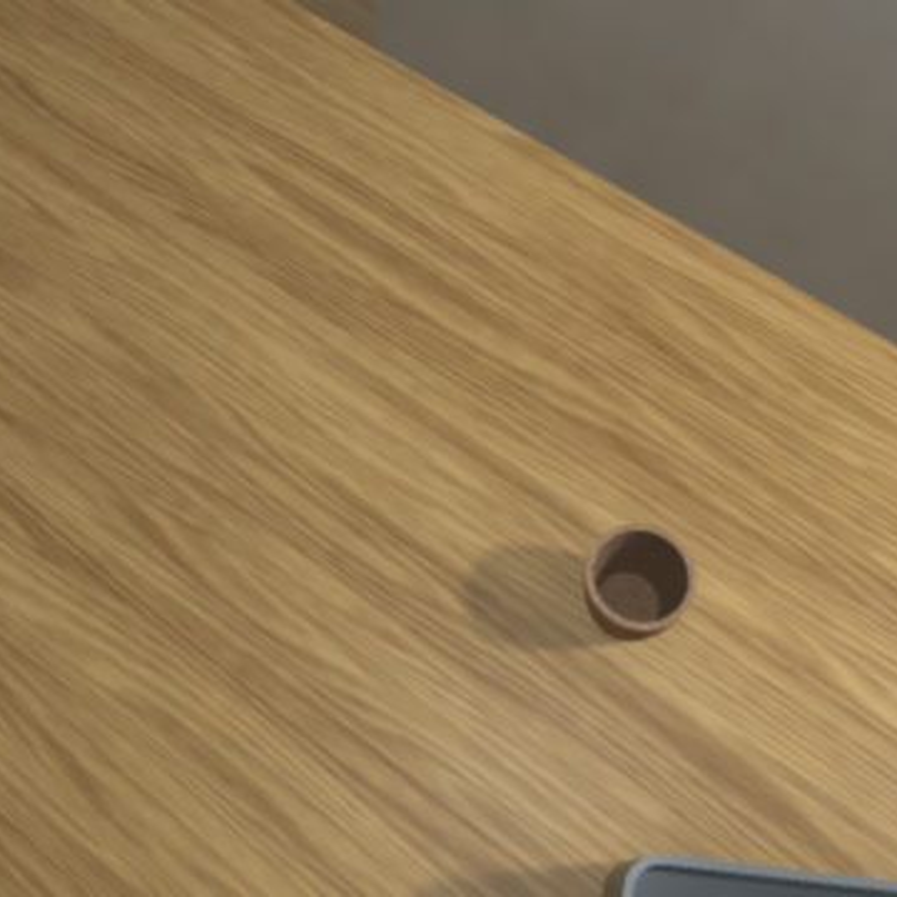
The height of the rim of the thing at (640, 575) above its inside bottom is 42 mm.
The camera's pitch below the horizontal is 65°.
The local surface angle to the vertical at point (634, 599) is 90°.
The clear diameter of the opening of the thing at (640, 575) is 40 mm.
